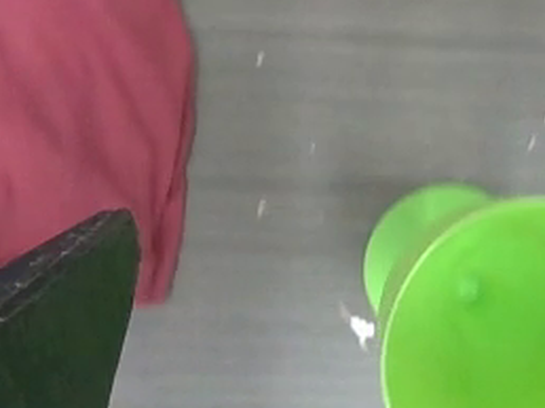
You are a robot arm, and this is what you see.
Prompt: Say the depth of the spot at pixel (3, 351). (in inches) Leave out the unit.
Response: 3.9

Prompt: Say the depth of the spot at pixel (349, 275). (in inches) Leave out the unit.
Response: 14.6

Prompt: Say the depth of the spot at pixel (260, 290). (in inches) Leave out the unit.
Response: 14.7

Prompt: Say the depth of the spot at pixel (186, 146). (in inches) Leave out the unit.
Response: 14.4

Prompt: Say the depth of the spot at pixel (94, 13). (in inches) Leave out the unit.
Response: 13.4

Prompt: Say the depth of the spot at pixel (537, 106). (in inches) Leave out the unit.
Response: 14.1

